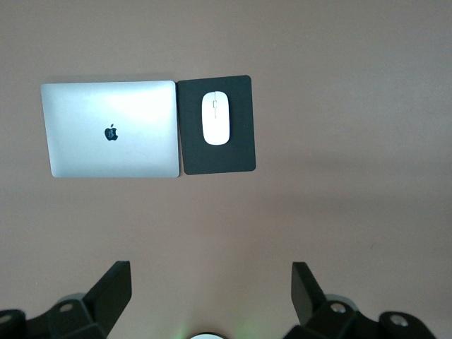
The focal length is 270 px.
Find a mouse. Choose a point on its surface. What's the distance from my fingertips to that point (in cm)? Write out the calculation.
Where the fingertips would meet: pixel (211, 276), depth ≈ 16.4 cm
Mouse: pixel (215, 118), depth ≈ 59.4 cm
Forward = object depth − fingertip depth = 59.4 − 16.4 = 43.0 cm
Right of the fingertips ≈ -1.7 cm
Down from the fingertips ≈ -18.0 cm
Total distance = √(forward² + right² + down²) = √(43.0² + (-1.7)² + (-18.0)²) = 46.6 cm
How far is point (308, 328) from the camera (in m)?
0.088
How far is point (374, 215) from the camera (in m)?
0.626
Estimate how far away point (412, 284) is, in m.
0.652
